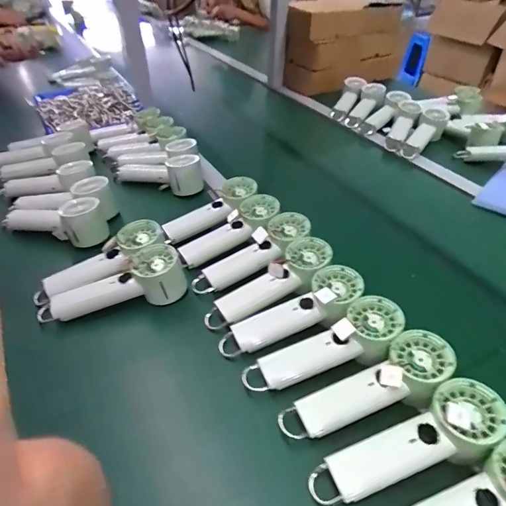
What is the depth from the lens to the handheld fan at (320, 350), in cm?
45.9
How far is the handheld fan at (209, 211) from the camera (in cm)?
66.9
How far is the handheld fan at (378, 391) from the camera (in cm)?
41.4
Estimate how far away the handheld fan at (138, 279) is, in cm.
53.4
